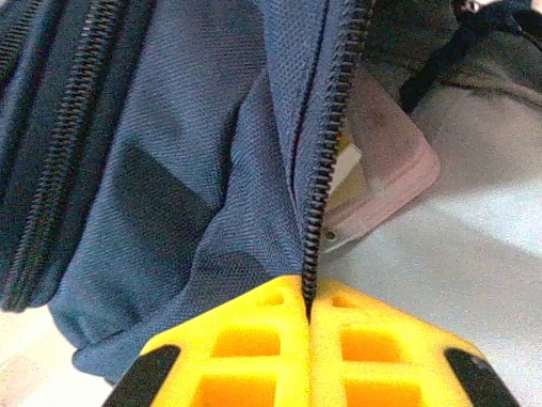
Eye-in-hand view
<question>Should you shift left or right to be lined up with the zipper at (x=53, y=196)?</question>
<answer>Left, judging by the image.</answer>
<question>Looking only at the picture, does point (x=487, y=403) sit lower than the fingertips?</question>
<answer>Yes.</answer>
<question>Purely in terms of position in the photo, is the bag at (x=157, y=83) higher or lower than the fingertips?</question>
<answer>The bag at (x=157, y=83) is higher in the photo.</answer>
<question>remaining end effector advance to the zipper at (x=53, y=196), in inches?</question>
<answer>The zipper at (x=53, y=196) is 2.0 inches ahead.</answer>
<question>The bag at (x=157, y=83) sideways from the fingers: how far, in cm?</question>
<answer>Something like 5.4 centimeters to the left.</answer>
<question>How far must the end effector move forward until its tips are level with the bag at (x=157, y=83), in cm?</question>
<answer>It's 7.2 centimeters.</answer>
